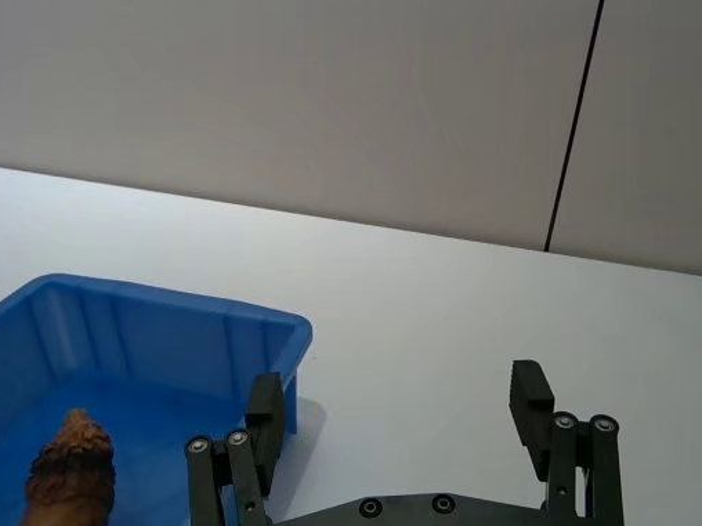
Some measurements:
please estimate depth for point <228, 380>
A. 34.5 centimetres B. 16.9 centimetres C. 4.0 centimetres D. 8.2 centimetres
A.
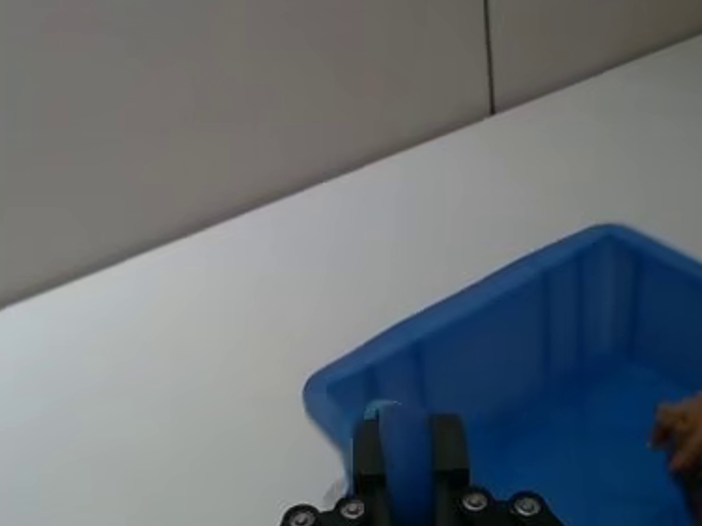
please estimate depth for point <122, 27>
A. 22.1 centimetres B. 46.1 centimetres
B.
